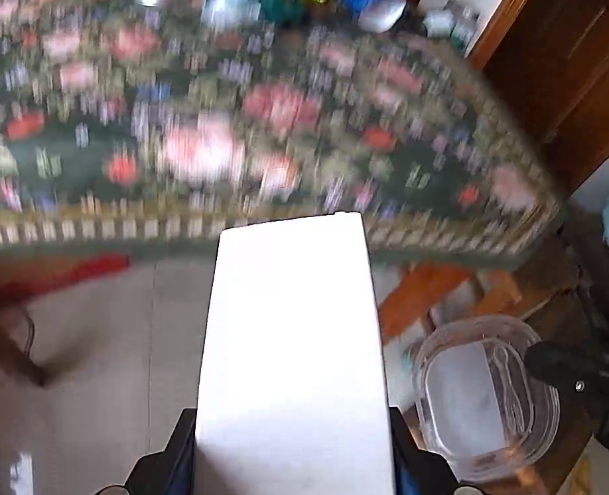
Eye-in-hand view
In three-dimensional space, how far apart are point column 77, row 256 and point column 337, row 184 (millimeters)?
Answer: They're about 220mm apart.
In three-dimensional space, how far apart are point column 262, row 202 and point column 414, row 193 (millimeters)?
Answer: They're about 113mm apart.
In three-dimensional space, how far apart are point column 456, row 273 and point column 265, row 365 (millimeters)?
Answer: They're about 413mm apart.
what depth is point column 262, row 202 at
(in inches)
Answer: Estimated at 11.4in.
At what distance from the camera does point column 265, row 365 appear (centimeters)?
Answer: Close to 10.6cm.
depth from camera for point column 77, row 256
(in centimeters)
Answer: 30.8cm, roughly.
